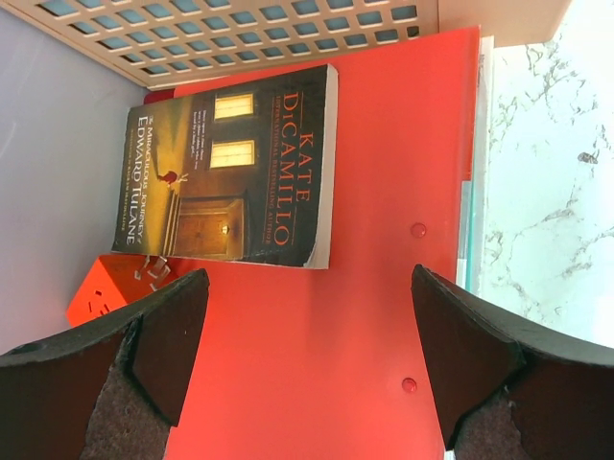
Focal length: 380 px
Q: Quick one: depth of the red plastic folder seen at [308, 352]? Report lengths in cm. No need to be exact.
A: Estimated at 24cm.
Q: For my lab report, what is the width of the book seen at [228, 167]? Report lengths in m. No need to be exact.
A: Looks like 0.13m.
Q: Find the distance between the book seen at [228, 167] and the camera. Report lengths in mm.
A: 267mm or so.
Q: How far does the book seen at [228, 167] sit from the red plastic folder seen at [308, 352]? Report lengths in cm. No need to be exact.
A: I get 14cm.
